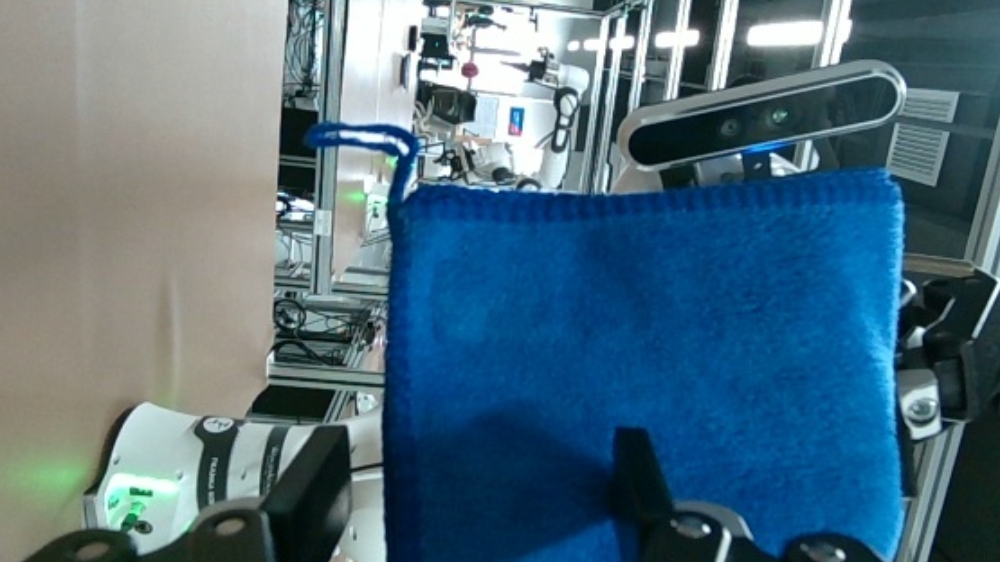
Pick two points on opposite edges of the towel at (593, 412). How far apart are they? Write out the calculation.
Real size ≈ 11.7 cm
Edges: (385, 420), (893, 402)
Size in pixels = √((893 - 385)² + (420 - 402)²) = 508 px
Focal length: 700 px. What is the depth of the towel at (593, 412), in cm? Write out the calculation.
Depth = focal length × real size / size in pixels = 700 × 11.7 / 508 = 16.1 cm
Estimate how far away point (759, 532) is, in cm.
15.8
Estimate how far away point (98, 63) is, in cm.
74.7
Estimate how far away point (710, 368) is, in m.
0.159
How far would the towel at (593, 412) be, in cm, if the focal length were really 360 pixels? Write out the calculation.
Depth = focal length × real size / size in pixels = 360 × 11.7 / 508 = 8.3 cm
